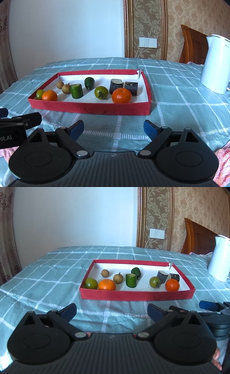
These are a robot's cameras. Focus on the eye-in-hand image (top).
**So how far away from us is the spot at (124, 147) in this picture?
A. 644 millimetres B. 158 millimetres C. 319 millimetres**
B

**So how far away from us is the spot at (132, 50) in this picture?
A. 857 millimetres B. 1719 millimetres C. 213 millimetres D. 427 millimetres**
A

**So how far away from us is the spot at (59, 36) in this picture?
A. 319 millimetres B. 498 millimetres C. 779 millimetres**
C

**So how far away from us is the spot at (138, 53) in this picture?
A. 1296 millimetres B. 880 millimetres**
B

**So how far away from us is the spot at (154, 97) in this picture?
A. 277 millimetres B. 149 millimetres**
A

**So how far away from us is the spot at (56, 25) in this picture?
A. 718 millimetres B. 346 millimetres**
A

